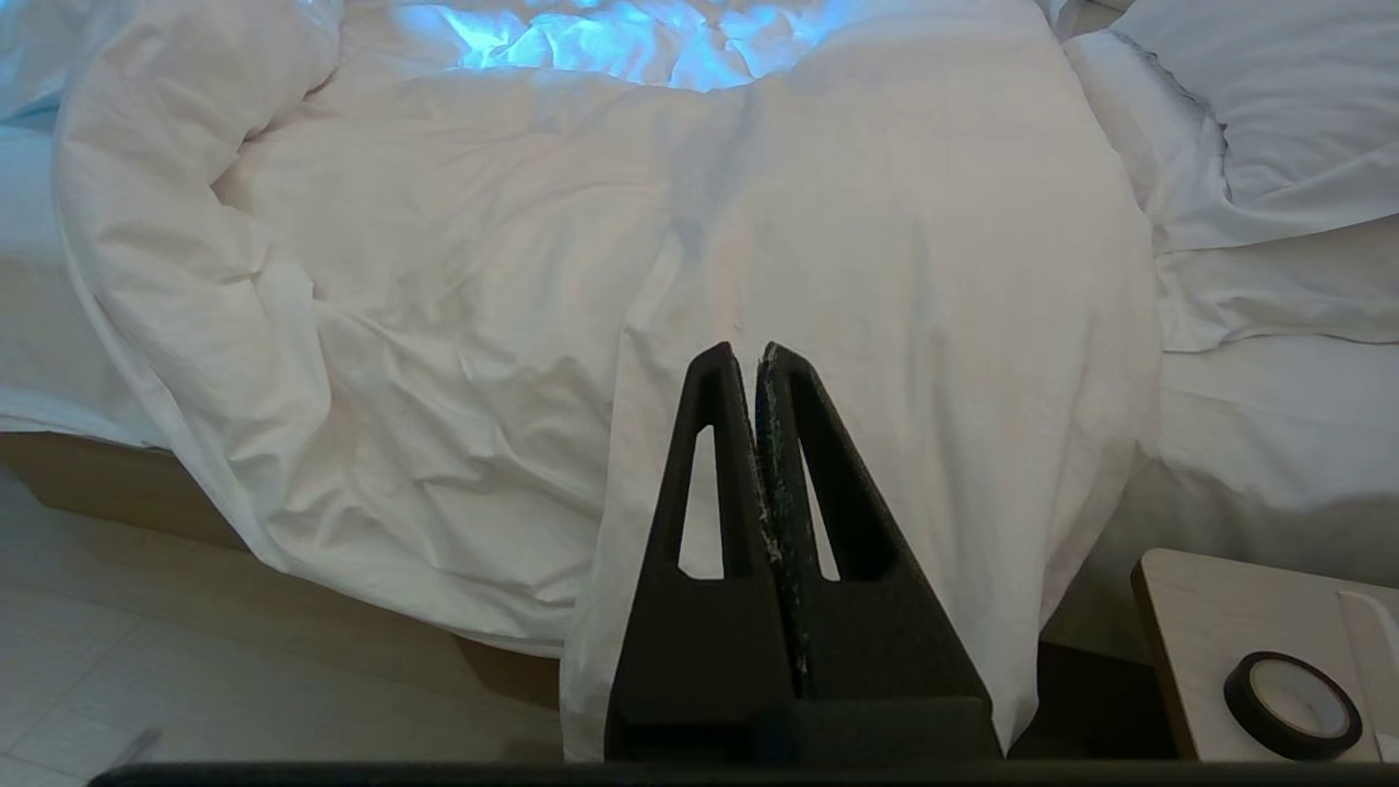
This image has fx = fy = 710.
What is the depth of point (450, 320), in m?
0.577
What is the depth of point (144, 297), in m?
0.510
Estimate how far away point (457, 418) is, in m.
0.541
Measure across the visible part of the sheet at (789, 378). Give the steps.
Actual span ≈ 74.1 cm
Opposite edges: (128, 378), (1154, 378)
Span in the image = 1154 − 128 = 1026 px
